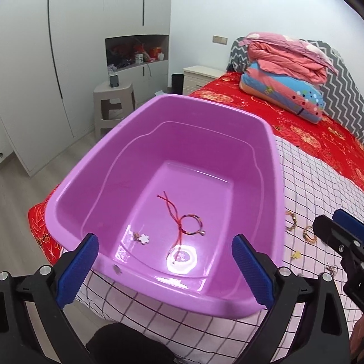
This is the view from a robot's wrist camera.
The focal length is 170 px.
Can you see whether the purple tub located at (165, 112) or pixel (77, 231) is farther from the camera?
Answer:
The purple tub located at (165, 112)
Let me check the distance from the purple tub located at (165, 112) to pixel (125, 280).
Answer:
13.7 in
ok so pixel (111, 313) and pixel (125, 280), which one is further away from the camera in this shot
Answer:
Pixel (111, 313)
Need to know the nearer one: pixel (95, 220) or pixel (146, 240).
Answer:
Pixel (95, 220)
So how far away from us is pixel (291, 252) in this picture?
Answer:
13.0 in
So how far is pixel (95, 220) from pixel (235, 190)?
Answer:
12.4 in
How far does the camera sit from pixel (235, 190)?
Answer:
15.9 in
